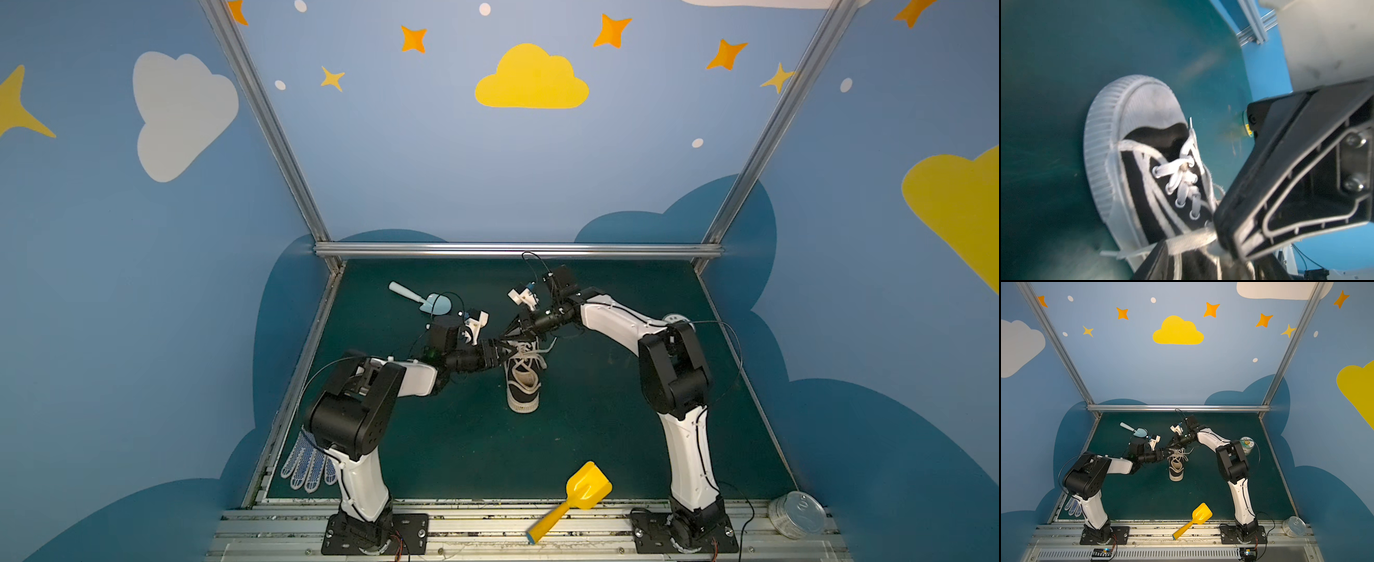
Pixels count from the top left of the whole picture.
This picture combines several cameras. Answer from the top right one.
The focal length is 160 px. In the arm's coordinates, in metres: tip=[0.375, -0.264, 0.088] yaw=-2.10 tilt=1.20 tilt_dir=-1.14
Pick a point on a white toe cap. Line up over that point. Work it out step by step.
White toe cap: pixel (1135, 109)
Where the gripper would land: (1191, 241)
Offset right in the image ≈ -0.041 m
Offset up in the image ≈ 0.080 m
Image right, in the arm's axes = (cos(yaw), sin(yaw)) = (cos(-2.10), sin(-2.10)) = (-0.505, -0.863)
Image up, in the arm's axes = (-sin(yaw), cos(yaw)) = (0.863, -0.505)
Move = offset right · image right + offset up · image up = -0.041 · (-0.505, -0.863) + 0.080 · (0.863, -0.505) = (0.090, -0.005) m
Goal = tip + move = (0.375, -0.264) + (0.090, -0.005) = (0.465, -0.269) m
Length of the move = √(0.090² + (-0.005)²) = 0.090 m
Lined up already (within 0.02 m)? 0.090 ≥ 0.02, so no
